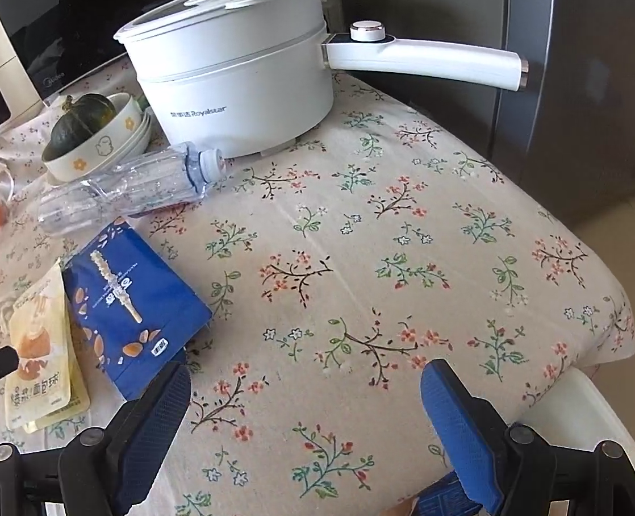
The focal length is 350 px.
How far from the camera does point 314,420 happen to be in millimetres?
194

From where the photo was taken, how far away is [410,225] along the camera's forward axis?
278mm

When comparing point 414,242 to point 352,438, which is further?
point 414,242

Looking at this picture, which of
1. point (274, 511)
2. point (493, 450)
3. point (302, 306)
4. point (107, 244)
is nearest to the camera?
point (493, 450)

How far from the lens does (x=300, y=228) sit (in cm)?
29.4

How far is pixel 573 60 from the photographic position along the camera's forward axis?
0.272m

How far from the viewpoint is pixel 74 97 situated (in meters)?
0.448

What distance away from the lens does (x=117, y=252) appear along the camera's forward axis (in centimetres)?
27.6

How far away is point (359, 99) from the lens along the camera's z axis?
42.0 cm

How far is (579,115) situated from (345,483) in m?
0.492

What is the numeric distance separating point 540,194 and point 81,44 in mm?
725

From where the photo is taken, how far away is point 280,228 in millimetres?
297

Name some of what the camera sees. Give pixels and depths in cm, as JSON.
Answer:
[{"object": "white bin", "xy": [588, 406], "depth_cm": 20.9}]

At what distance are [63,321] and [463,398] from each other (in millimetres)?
294

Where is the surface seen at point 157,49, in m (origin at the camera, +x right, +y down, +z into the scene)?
(-0.143, -0.192, 0.253)

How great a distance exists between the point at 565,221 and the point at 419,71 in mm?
446

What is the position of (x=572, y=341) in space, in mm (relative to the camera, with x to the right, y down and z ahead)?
(177, 55, 190)

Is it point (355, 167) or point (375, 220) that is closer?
point (375, 220)
